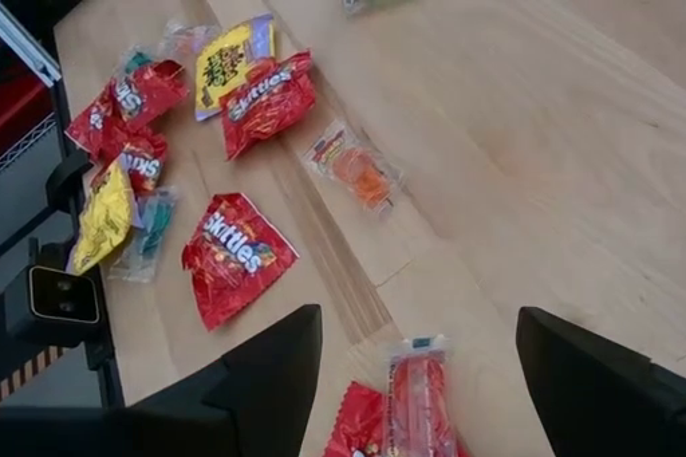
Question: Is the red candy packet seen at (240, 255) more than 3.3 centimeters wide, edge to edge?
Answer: yes

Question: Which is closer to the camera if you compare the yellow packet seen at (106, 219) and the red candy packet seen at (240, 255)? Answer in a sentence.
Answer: Looking at the yellow packet seen at (106, 219) and the red candy packet seen at (240, 255), what sits nearer the lens is the red candy packet.

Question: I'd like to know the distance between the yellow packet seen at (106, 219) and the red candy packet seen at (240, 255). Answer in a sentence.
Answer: In the real scene, the yellow packet seen at (106, 219) and the red candy packet seen at (240, 255) are separated by 12.4 centimeters, point to point.

